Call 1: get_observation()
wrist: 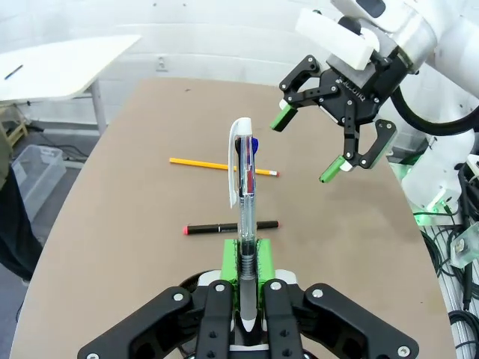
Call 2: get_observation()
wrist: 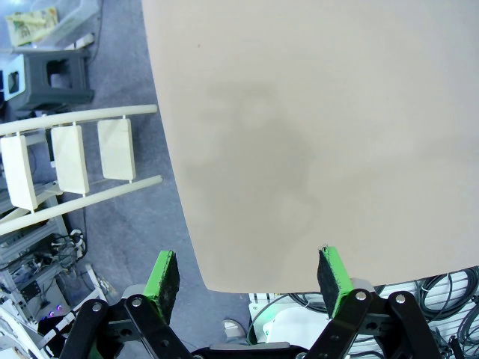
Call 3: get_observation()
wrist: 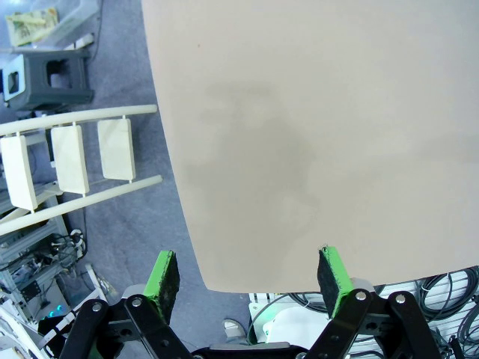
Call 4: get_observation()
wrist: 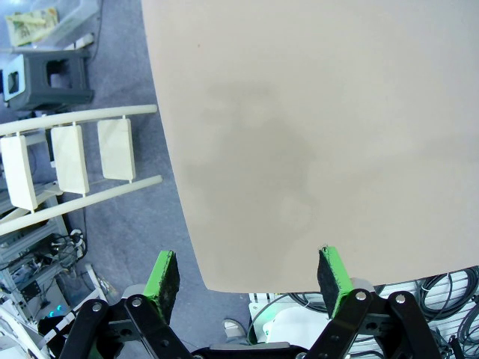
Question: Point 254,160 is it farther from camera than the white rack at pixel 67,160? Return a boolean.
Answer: False

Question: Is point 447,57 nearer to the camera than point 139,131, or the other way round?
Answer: Point 447,57

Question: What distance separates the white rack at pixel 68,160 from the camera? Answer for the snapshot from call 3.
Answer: 1.04 metres

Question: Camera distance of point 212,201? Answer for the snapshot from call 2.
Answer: 0.38 metres

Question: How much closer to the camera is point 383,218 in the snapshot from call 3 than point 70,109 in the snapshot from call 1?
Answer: 1.38 metres

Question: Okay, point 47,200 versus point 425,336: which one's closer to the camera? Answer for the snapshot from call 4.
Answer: Point 425,336

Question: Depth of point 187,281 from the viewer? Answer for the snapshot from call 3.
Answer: 1.53 metres

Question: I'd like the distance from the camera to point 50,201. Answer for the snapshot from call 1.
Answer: 1.38 metres

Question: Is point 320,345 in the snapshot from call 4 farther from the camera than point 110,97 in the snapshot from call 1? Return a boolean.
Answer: False

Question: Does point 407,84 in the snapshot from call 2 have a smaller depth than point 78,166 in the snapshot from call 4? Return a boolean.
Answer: True

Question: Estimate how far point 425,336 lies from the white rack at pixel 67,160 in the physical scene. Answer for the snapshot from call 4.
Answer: 1.29 metres

